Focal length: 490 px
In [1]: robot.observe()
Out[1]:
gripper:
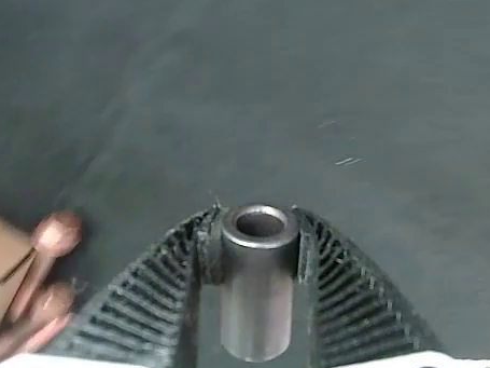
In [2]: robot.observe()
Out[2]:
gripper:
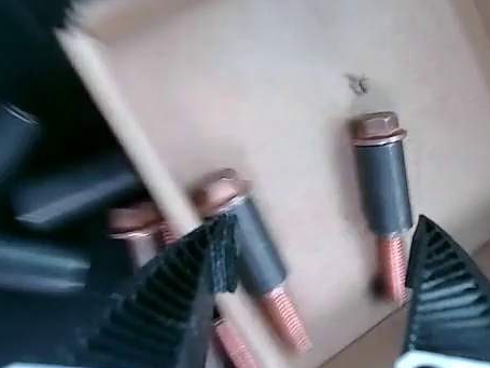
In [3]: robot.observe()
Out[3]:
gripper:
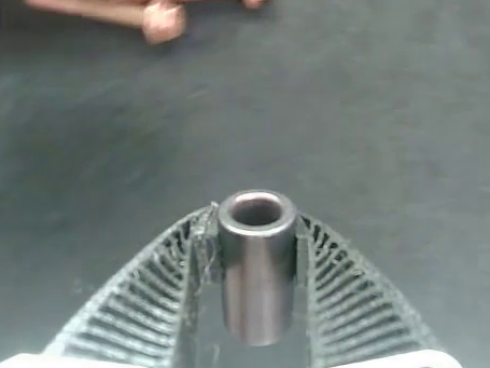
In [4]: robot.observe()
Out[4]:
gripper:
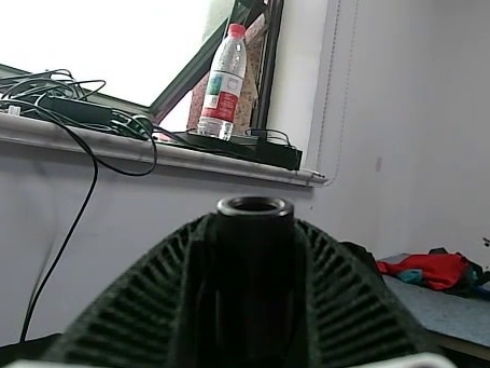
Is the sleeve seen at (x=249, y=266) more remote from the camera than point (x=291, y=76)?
no
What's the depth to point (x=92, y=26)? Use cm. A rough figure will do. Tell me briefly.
Roughly 100 cm from the viewpoint.
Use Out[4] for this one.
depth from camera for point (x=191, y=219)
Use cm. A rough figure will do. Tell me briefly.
Estimated at 86 cm.
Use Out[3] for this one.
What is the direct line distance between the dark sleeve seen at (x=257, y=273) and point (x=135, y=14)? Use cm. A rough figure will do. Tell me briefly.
Around 16 cm.
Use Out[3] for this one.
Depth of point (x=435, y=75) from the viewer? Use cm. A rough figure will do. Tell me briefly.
I'd estimate 22 cm.
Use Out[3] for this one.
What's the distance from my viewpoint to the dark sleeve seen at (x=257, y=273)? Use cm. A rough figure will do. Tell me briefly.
Depth: 12 cm.
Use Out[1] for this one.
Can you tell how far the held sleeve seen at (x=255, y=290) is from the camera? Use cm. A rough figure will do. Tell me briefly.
I'd say 12 cm.
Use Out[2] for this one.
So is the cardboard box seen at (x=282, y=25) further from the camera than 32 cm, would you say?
no
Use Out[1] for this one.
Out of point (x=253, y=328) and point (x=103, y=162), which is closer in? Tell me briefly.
Point (x=253, y=328) is closest.
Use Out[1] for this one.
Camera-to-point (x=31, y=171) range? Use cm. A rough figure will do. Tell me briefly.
The depth is 26 cm.
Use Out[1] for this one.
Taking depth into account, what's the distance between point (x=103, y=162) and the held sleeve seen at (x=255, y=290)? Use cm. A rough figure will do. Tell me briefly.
They're about 15 cm apart.
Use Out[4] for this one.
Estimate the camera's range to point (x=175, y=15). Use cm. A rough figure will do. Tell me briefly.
119 cm.
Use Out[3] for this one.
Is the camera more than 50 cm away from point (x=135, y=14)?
no
